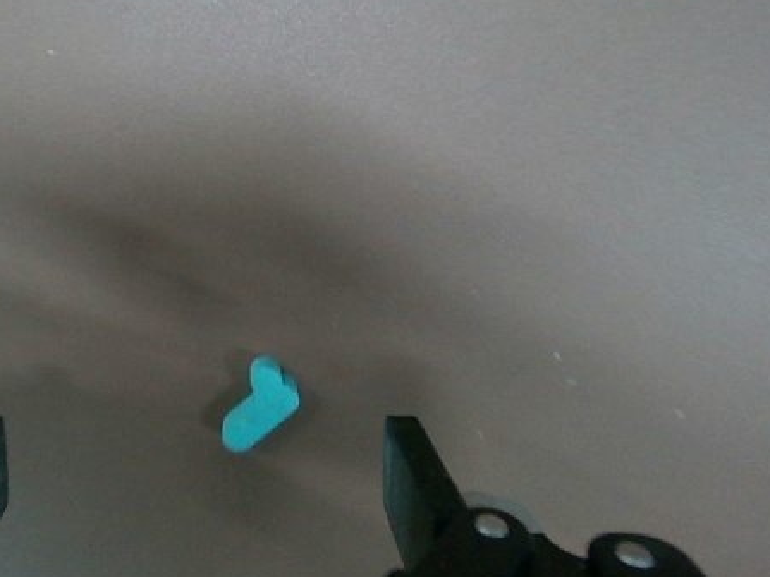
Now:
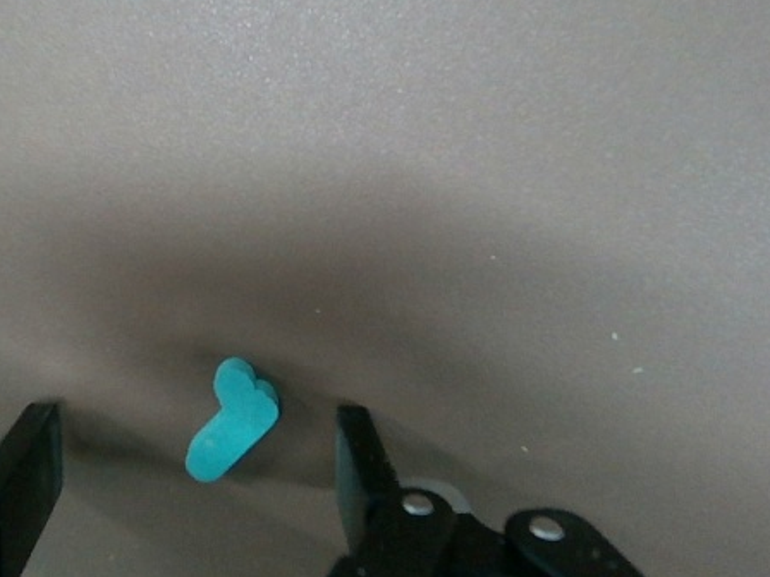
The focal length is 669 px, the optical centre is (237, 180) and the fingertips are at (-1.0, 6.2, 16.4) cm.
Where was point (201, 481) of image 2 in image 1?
[233, 451]
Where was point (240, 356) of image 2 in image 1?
[268, 353]
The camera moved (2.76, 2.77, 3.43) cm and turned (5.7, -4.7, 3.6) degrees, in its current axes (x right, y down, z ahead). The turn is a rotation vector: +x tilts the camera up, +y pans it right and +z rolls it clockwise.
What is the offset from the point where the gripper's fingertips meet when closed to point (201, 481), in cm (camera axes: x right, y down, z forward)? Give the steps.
Match in image 1: (233, 451)
Lens distortion: small
Without the rotation = (233, 451) rotated by (-5.7, 4.7, -3.6) degrees = (309, 531)
Disparity in x = 309 - 201 = 108 px
Pixels from centre = 309 - 237 = 72 px
Depth = (focal length * move right - pixels from centre * move ahead) / disparity = (669 * 2.76 - 72 * 3.43) / 108 = (1846.44 - 246.96) / 108 = 1599.48 / 108 = 14.8 cm
Right of the camera = (x - centre x) * depth / focal length = (201 - 237) * 14.8 / 669 = -0.8 cm
Down from the camera = (y - centre y) * depth / focal length = (481 - 180) * 14.8 / 669 = 6.7 cm
From the fingertips = (right, down, depth) - fingertips = (-0.8, 6.7, 14.8) - (-1.0, 6.2, 16.4) = (0.2, 0.5, -1.6) cm
Between the fingers? yes
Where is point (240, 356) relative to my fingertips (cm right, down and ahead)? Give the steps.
Match in image 1: (268, 353)
Lens distortion: small
Without the rotation = (268, 353) rotated by (-5.7, 4.7, -3.6) degrees = (339, 424)
Disparity in x = 339 - 240 = 99 px
Pixels from centre = 339 - 237 = 102 px
Depth = (focal length * move right - pixels from centre * move ahead) / disparity = (669 * 2.76 - 102 * 3.43) / 99 = (1846.44 - 349.86) / 99 = 1496.58 / 99 = 15.1 cm
Right of the camera = (x - centre x) * depth / focal length = (240 - 237) * 15.1 / 669 = 0.1 cm
Down from the camera = (y - centre y) * depth / focal length = (356 - 180) * 15.1 / 669 = 4.0 cm
From the fingertips = (right, down, depth) - fingertips = (0.1, 4.0, 15.1) - (-1.0, 6.2, 16.4) = (1.1, -2.2, -1.3) cm
Between the fingers? no
